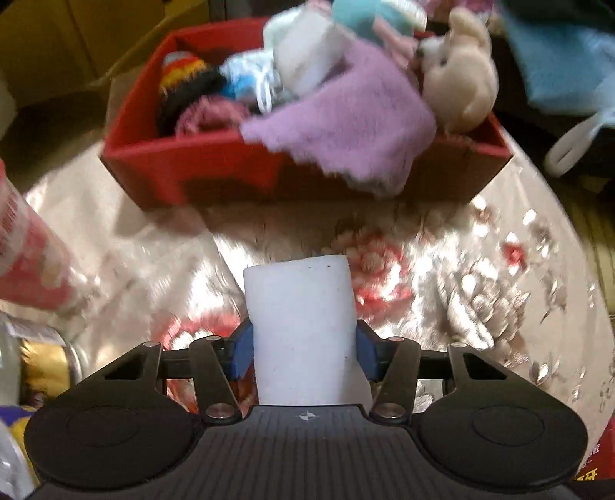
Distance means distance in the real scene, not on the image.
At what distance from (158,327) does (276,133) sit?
14.2 centimetres

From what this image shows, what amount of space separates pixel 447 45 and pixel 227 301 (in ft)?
0.792

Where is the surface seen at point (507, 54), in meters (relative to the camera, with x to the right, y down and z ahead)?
(0.346, -0.353, 0.305)

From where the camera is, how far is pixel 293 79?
0.164 m

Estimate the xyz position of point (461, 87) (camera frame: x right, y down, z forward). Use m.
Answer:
(0.101, -0.113, 0.143)

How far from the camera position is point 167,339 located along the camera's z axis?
0.553ft

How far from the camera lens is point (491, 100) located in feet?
0.449

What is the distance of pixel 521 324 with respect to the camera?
187 millimetres

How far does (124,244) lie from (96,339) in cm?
7.6

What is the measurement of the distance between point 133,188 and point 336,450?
197mm

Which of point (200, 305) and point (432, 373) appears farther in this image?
point (200, 305)

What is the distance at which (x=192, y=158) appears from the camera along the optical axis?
0.503 feet

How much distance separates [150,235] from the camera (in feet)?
0.632

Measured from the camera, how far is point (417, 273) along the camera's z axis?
0.646 ft

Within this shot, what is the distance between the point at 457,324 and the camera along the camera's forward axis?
0.185 metres

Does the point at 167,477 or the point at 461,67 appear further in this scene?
the point at 461,67

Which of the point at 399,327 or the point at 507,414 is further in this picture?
the point at 399,327
